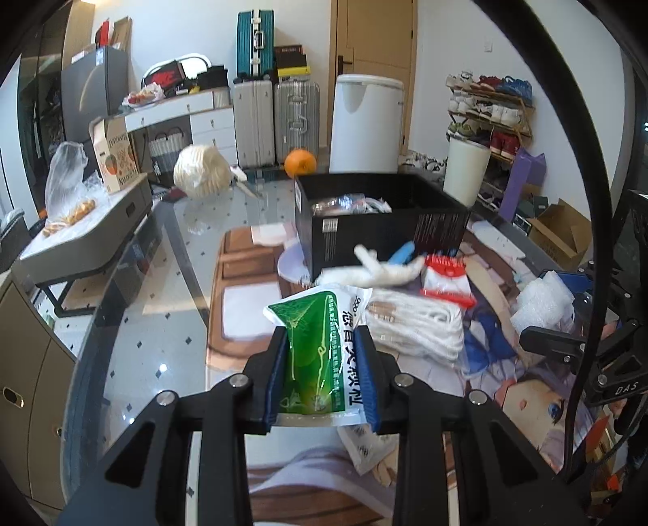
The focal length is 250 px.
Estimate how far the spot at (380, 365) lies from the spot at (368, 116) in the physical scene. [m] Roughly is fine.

0.4

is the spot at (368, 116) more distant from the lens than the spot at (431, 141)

no

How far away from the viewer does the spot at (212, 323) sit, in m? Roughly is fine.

0.2

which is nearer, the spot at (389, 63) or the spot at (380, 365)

spot at (380, 365)

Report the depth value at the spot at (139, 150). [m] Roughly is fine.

1.6

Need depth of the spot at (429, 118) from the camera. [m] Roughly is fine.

2.0

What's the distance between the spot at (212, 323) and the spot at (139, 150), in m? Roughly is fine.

2.4

